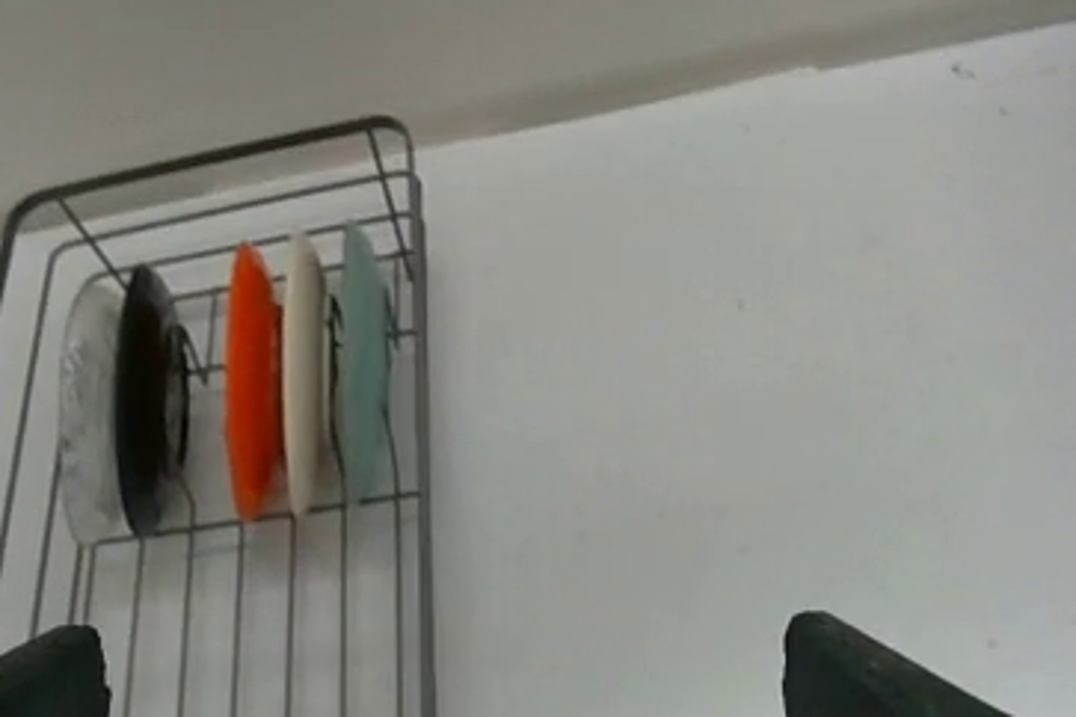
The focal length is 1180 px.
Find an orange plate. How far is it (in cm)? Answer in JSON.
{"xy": [256, 439], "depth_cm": 57.4}
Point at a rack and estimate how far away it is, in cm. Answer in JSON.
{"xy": [271, 644], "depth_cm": 63.5}
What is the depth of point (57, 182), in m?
0.805
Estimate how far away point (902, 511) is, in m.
0.589
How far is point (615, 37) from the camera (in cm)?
72.3
